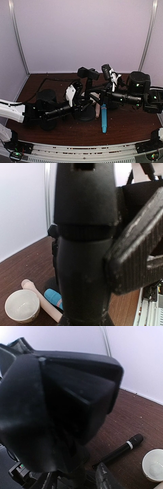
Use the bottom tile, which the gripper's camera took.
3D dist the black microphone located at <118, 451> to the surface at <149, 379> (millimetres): 490
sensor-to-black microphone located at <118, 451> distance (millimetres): 405
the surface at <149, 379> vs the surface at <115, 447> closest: surface at <115, 447>
